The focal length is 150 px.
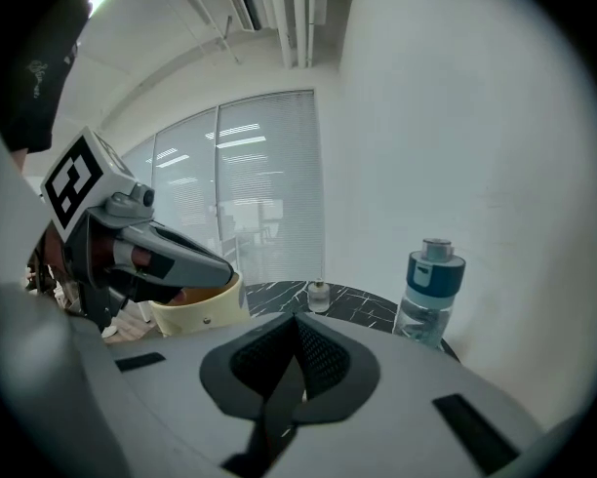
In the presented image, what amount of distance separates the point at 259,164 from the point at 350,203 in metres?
0.933

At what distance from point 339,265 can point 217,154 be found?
170.4 centimetres

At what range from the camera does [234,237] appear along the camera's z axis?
138.3 cm

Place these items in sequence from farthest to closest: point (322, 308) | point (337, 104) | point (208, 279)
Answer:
point (337, 104)
point (322, 308)
point (208, 279)

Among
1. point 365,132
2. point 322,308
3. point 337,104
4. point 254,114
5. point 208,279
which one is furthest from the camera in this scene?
point 254,114

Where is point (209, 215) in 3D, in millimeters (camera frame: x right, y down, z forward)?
(-953, -257, 1422)

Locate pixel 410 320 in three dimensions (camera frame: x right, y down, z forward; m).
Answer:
(0.137, 0.100, 0.141)

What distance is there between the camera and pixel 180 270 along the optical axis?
0.095m

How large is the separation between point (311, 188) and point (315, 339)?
1.350m

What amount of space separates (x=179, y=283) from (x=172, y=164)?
2150 millimetres

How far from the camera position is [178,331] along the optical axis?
154 millimetres

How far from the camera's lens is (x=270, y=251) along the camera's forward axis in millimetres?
1441

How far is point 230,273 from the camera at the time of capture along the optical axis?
0.133 metres

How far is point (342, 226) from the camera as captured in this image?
1.291 metres

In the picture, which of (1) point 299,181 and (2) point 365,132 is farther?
(1) point 299,181

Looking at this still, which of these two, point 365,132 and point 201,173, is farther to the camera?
point 201,173

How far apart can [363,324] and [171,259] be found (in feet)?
1.410

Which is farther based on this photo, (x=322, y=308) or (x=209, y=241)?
(x=209, y=241)

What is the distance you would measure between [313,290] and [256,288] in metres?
0.289

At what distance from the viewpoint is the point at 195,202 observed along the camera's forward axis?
4.630ft

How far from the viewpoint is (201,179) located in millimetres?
1368

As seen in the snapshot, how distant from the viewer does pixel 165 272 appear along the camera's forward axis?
8.6cm

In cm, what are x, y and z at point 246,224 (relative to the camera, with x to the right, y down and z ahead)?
(-52.1, -14.2, 141.7)
